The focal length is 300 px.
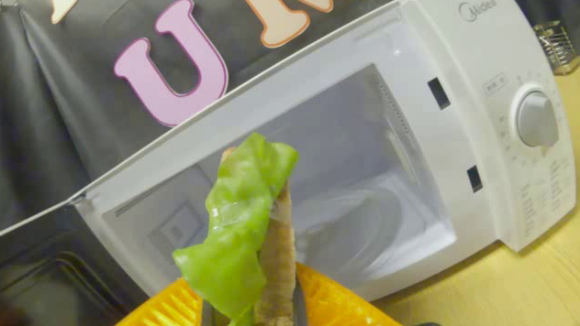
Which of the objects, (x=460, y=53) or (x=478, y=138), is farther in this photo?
(x=478, y=138)

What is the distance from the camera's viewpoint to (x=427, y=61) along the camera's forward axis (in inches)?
6.49

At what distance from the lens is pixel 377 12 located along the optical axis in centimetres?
16.5

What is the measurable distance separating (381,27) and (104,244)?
1.015ft

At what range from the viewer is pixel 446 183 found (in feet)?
0.645

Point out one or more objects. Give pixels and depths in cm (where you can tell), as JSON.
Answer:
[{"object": "oven", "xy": [394, 143]}, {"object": "food", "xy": [247, 234], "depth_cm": 10.5}]

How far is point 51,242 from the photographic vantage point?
0.178 m

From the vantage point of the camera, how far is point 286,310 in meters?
0.107

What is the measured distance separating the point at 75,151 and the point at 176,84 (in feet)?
1.543

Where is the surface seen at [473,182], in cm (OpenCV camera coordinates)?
(13.9, 1.9, 19.0)

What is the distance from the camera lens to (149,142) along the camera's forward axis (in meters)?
0.724

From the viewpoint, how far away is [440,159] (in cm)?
19.0

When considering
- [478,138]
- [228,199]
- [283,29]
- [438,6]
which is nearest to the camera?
[228,199]

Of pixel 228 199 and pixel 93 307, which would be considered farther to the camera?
pixel 93 307

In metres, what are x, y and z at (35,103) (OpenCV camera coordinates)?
(-0.827, -0.209, 0.672)

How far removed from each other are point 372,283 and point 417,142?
15.1cm

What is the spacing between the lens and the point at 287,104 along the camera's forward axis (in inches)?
7.53

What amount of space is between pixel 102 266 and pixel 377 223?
11.53 inches
